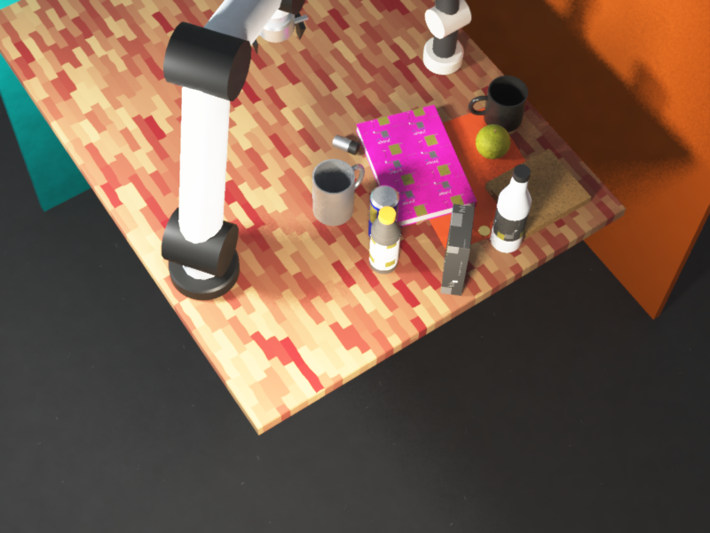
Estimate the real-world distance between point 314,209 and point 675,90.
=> Approximately 0.82 m.
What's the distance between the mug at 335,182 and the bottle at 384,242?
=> Approximately 0.22 m.
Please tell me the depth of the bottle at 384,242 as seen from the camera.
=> Approximately 2.29 m.
